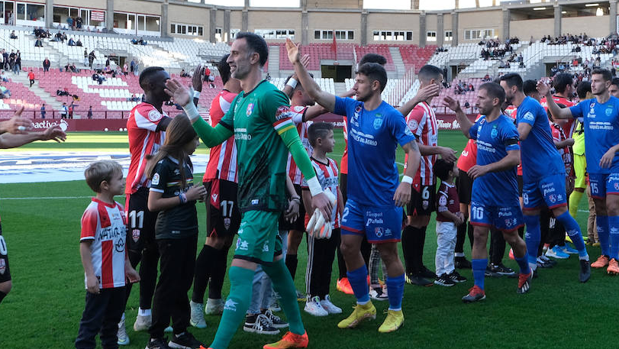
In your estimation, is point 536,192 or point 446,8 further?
point 446,8

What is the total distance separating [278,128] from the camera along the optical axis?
5.22m

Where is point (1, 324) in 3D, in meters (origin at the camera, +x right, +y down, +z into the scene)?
(-2.49, 1.22, 6.45)

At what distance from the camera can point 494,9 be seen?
6418 centimetres

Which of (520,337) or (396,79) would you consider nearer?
(520,337)

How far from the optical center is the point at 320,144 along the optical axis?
6961 millimetres

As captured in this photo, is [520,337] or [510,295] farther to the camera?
[510,295]

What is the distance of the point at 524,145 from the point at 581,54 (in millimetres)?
52029

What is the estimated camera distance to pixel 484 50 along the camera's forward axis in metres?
61.4

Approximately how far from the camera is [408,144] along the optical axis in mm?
5921

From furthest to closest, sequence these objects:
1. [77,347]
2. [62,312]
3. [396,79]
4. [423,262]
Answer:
1. [396,79]
2. [423,262]
3. [62,312]
4. [77,347]

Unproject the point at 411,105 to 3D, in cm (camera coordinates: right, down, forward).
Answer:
(93, -63, 677)

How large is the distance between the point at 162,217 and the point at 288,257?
175cm

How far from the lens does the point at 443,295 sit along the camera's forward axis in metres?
7.36

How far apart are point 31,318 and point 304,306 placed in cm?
232

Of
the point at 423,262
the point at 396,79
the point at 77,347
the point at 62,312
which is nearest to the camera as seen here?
the point at 77,347

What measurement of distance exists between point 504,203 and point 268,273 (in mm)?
2723

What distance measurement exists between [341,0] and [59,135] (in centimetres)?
6574

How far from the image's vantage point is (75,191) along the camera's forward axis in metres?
15.8

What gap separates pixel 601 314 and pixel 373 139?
253 cm

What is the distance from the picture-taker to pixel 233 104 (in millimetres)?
5477

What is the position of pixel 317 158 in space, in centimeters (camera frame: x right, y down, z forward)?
(8, -15, 710)

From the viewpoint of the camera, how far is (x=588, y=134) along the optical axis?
27.8ft
